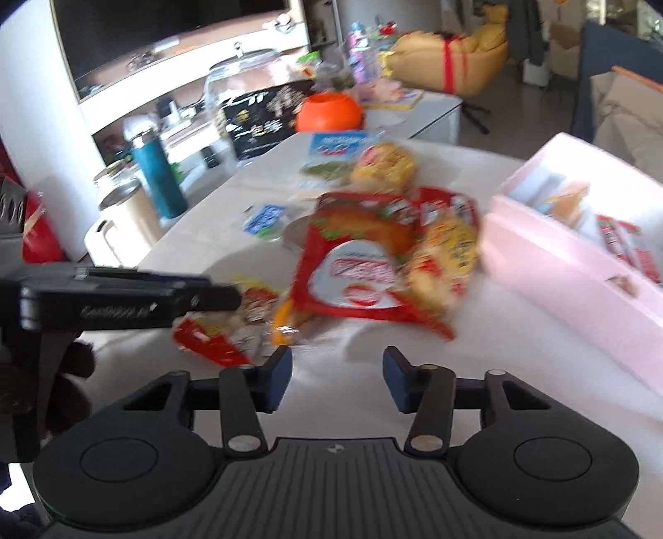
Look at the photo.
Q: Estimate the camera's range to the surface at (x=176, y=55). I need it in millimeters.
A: around 1293 mm
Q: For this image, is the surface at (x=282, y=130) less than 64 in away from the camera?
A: yes
